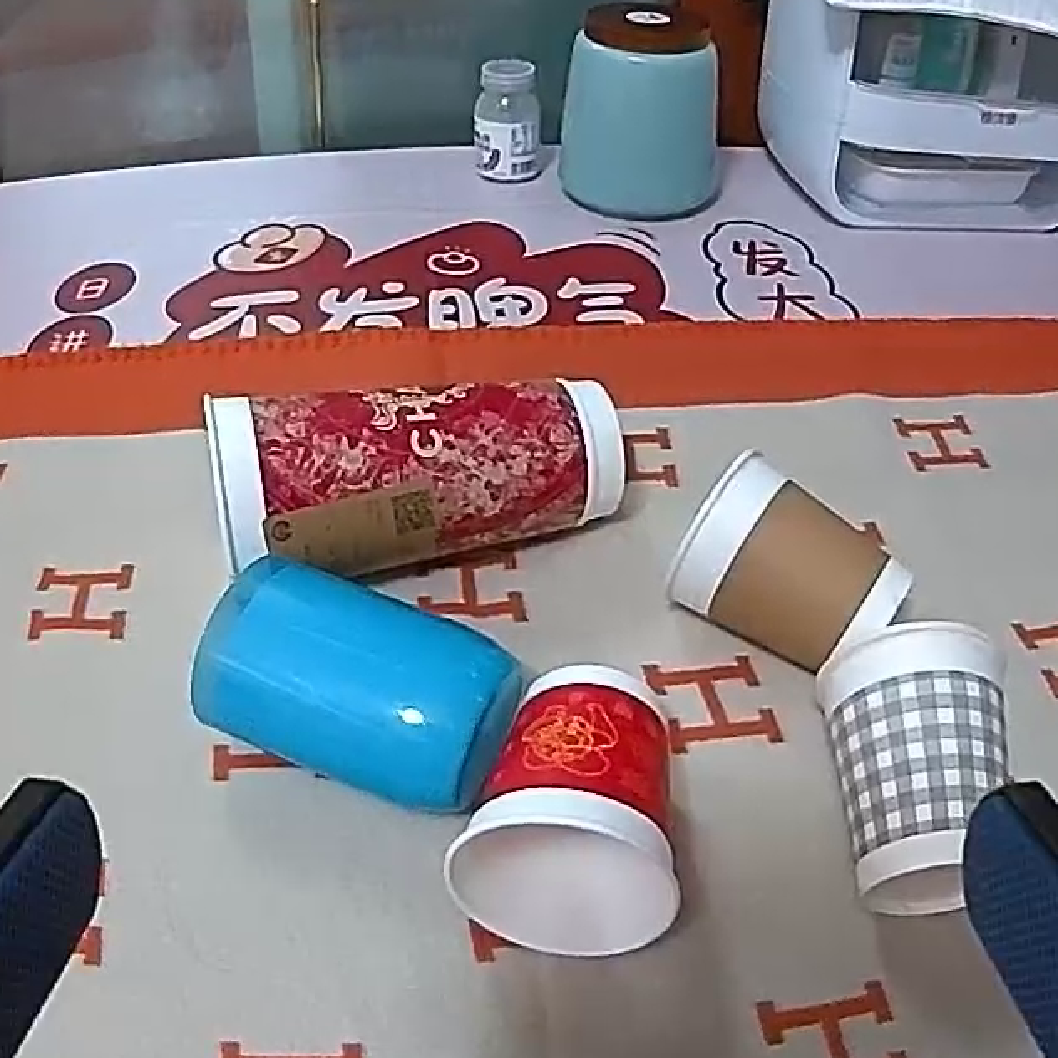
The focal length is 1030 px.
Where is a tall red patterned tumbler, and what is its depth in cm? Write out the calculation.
Position in the image: (419, 476)
Edges: (218, 492), (629, 466)
Span in the image = sqrt((629 - 218)**2 + (492 - 466)**2) = 412 px
True span ~ 17.3 cm
Distance = focal length * true span / span in the image = 1030 * 17.3 / 412 = 43.2 cm
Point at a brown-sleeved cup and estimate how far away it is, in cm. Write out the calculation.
Position in the image: (790, 559)
Edges: (743, 639), (832, 509)
Span in the image = sqrt((832 - 743)**2 + (639 - 509)**2) = 158 px
True span ~ 6.3 cm
Distance = focal length * true span / span in the image = 1030 * 6.3 / 158 = 41.1 cm
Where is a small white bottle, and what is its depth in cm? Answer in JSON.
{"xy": [511, 124], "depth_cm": 73.1}
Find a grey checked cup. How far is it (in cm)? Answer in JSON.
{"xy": [916, 760], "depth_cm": 31.6}
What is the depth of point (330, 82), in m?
0.822
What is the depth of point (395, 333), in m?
0.590
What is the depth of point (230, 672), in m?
0.346
